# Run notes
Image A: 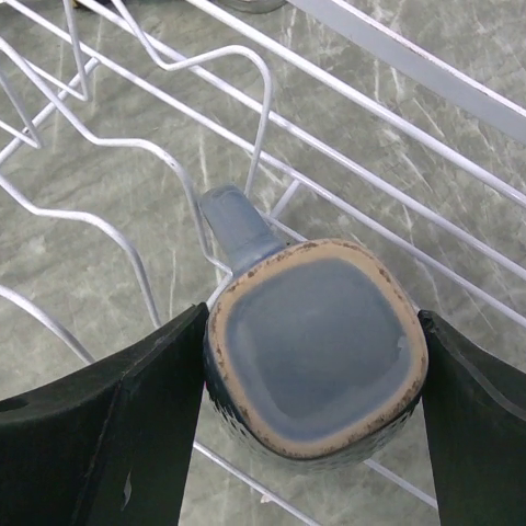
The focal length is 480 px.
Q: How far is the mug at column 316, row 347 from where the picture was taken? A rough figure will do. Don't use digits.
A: Four inches.
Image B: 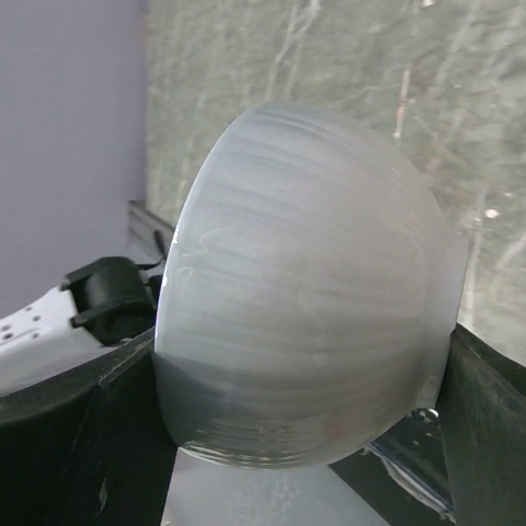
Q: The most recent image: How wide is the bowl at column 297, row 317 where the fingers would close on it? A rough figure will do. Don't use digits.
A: Three inches.
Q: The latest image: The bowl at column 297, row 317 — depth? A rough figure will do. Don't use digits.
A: Four inches.
